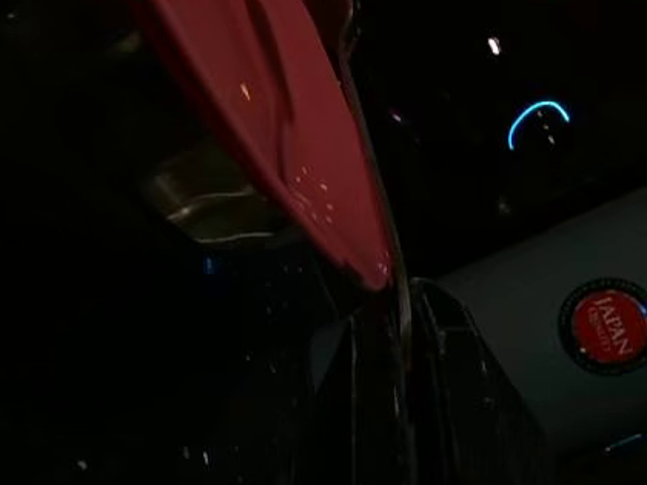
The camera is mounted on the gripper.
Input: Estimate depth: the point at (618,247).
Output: Around 362 millimeters.
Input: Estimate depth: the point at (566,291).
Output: Around 352 millimeters.
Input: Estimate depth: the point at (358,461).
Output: Around 72 millimeters.
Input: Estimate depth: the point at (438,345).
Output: Around 85 millimeters.
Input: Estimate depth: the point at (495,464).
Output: Around 69 millimeters.
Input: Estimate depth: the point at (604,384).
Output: Around 326 millimeters.
